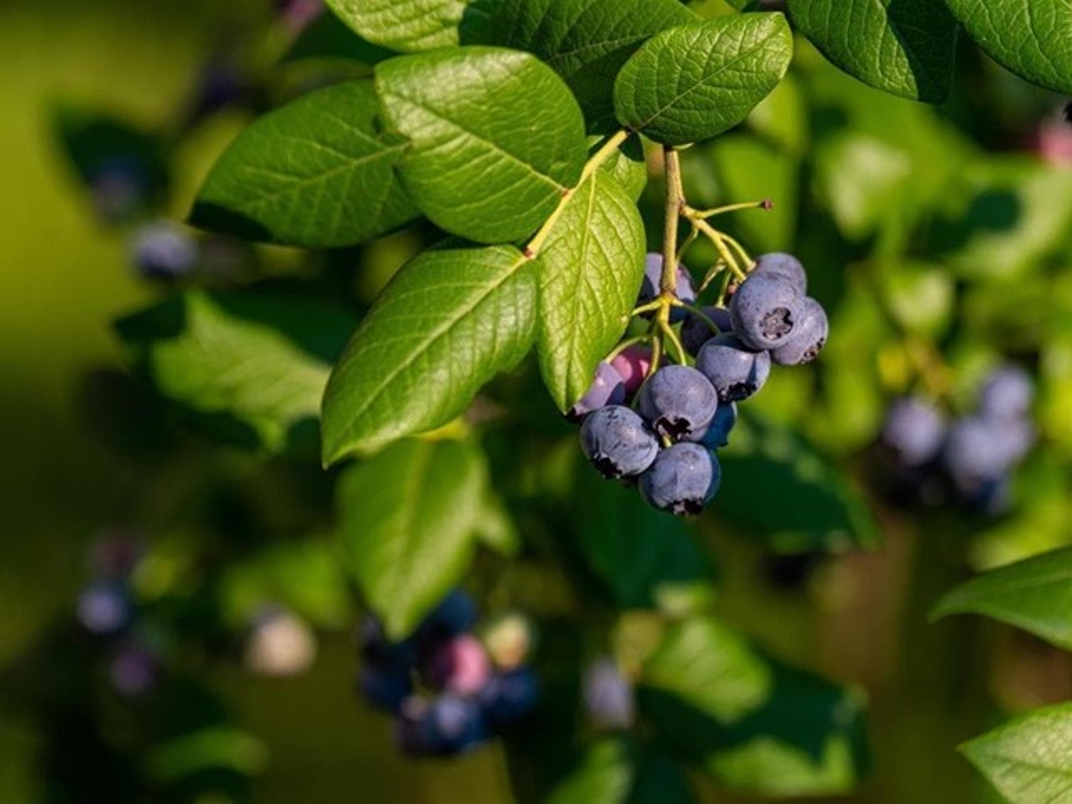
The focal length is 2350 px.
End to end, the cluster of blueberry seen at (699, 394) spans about six centimetres.
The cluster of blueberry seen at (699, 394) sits forty-six centimetres from the camera.
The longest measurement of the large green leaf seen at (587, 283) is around five centimetres.
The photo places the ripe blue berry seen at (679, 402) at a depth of forty-six centimetres.
